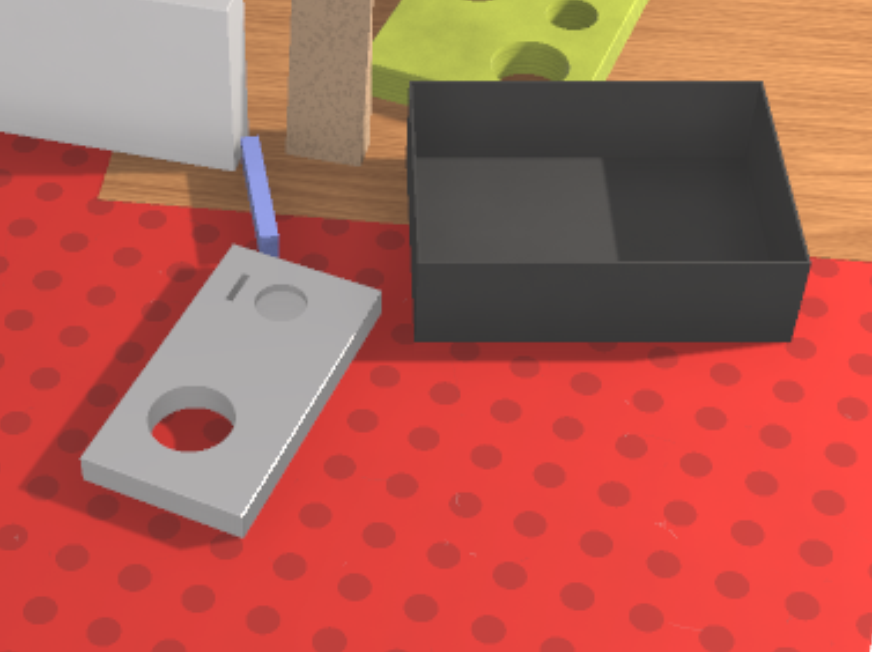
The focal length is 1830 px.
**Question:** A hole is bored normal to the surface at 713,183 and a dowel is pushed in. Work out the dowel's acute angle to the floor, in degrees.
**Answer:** about 90 deg

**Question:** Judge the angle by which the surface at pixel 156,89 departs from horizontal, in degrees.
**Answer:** about 90 deg

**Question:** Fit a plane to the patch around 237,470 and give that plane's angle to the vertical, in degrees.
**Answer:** about 90 deg

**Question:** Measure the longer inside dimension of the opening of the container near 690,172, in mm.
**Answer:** about 212 millimeters

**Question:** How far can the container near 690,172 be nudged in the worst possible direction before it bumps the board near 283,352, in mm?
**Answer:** about 18 millimeters

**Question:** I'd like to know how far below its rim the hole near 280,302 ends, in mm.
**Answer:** about 6 millimeters

